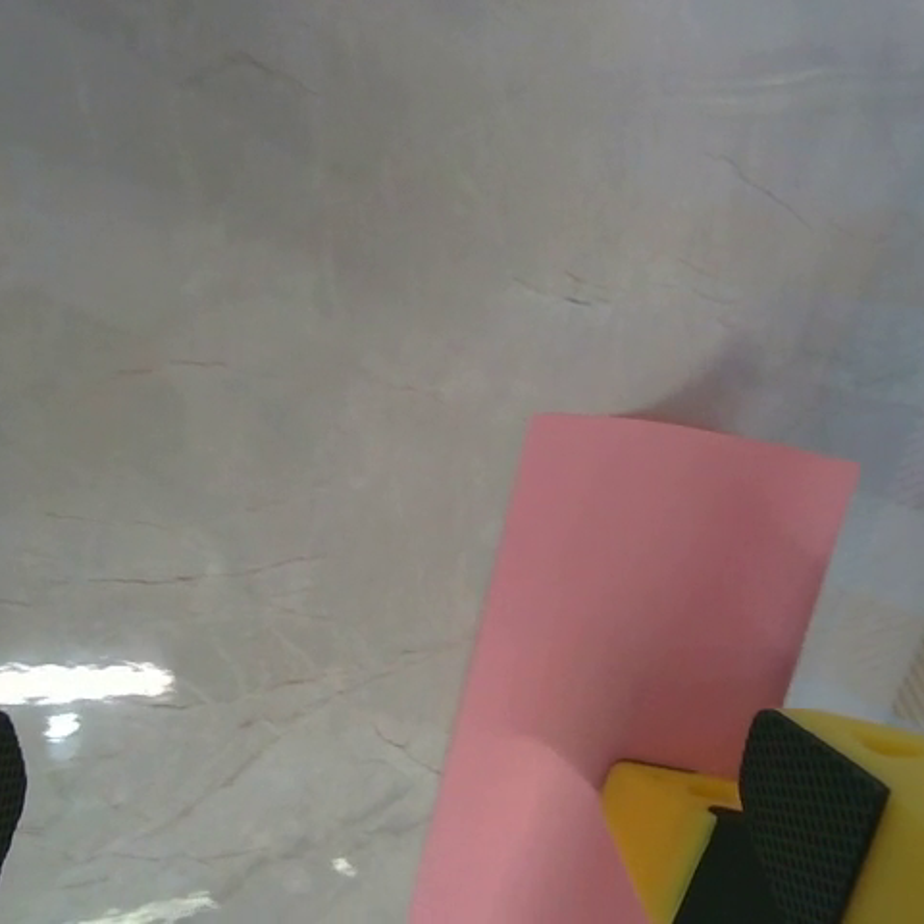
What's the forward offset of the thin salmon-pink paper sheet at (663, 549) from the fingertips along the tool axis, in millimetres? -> The fingertips would draw even with the thin salmon-pink paper sheet at (663, 549) after a forward move of 103 mm.
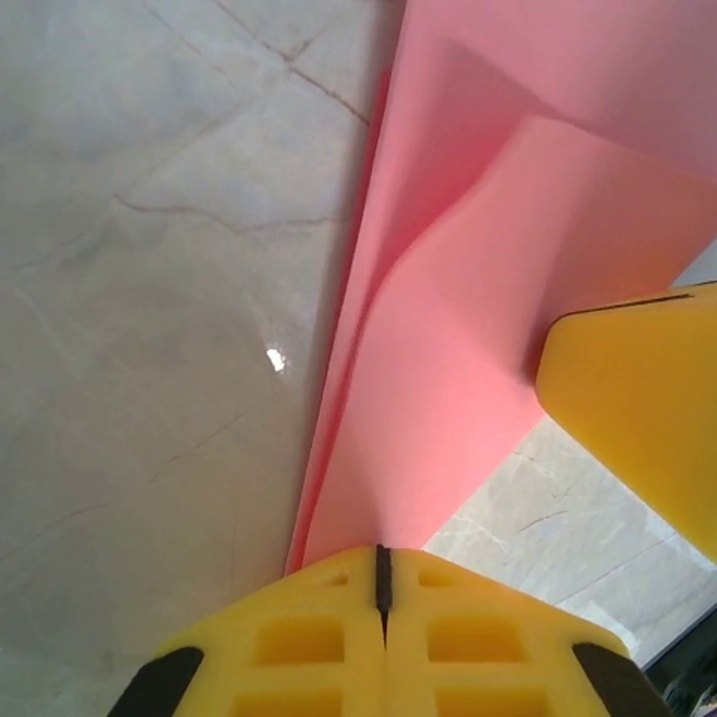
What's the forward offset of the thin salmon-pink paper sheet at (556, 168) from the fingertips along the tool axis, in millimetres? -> The fingertips would draw even with the thin salmon-pink paper sheet at (556, 168) after a forward move of 24 mm.
